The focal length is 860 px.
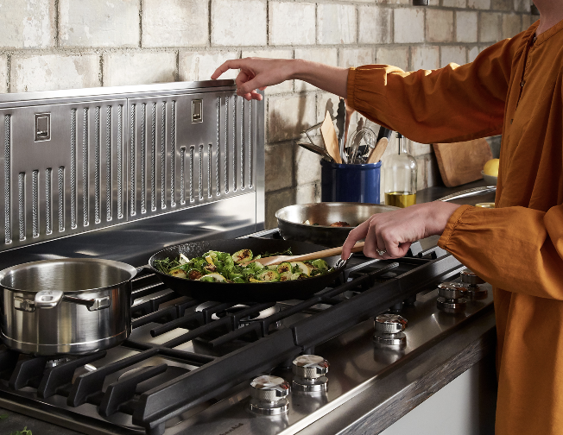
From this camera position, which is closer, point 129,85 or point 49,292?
point 49,292

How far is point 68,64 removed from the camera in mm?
1610

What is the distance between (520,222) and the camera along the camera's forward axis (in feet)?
3.84

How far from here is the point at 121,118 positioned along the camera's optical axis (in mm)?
1659

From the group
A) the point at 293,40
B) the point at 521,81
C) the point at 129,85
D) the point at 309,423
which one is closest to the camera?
the point at 309,423

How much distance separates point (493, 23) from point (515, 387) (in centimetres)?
232

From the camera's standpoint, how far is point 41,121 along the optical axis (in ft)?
4.89

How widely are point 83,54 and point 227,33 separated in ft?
1.53

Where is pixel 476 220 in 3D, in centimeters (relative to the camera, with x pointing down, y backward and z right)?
(0, -120, 27)

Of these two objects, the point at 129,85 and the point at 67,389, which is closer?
the point at 67,389

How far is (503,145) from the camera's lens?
140 cm

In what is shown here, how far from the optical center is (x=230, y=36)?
2.02 metres

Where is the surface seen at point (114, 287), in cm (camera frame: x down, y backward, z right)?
(9, -116, -23)

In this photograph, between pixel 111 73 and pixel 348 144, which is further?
pixel 348 144

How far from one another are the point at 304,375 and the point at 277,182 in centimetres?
115

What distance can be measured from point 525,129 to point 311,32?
1.13 metres

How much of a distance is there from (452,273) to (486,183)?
4.10 ft

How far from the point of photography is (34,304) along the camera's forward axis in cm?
113

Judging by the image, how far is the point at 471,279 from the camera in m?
1.65

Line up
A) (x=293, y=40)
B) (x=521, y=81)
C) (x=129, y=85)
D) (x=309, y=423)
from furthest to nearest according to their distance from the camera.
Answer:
(x=293, y=40) → (x=129, y=85) → (x=521, y=81) → (x=309, y=423)

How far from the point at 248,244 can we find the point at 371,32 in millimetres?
1108

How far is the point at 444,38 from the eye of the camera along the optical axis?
9.91 ft

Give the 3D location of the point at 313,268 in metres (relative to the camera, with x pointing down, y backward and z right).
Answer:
(0.09, -1.55, 0.06)
